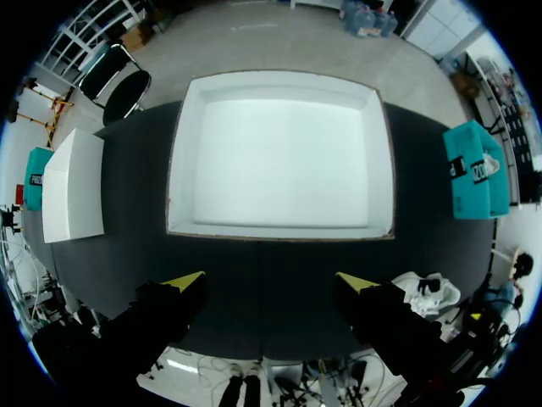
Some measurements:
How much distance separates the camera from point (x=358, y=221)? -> 34.6 centimetres
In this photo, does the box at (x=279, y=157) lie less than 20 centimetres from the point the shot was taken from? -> no
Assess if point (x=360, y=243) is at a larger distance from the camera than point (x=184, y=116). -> yes
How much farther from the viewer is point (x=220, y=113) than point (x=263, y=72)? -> 9.6 centimetres
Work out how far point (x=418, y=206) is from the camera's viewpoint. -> 34.9 centimetres
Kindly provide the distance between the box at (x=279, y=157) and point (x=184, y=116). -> 20.3 centimetres
